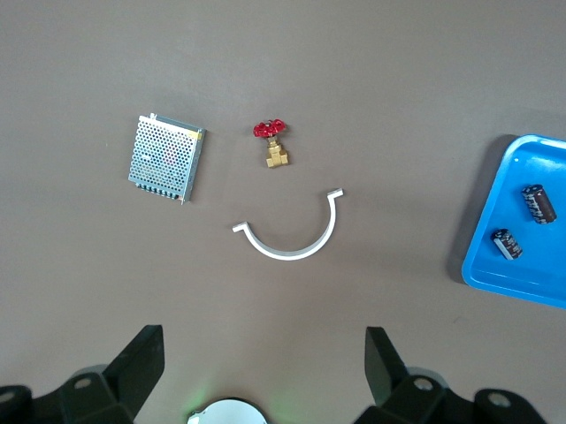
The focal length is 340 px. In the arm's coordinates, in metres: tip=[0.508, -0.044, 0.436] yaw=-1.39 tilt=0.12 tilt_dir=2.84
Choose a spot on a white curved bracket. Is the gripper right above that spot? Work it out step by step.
White curved bracket: at (309, 251)
Going straight down, the gripper lands at: (293, 202)
Error right in the picture ~ 0.027 m
Error up in the picture ~ -0.083 m
Picture right, in the arm's axes = (cos(yaw), sin(yaw)) = (cos(-1.39), sin(-1.39)) = (0.180, -0.984)
Picture up, in the arm's axes = (-sin(yaw), cos(yaw)) = (0.984, 0.180)
Move = error right * picture right + error up * picture up = 0.027 * (0.180, -0.984) + (-0.083) * (0.984, 0.180) = (-0.077, -0.042) m
Target = tip + move = (0.508, -0.044) + (-0.077, -0.042) = (0.431, -0.086) m
Length of the move = sqrt((-0.077)**2 + (-0.042)**2) = 0.088 m
Lined up (within 0.02 m)? 0.088 >= 0.02, so no
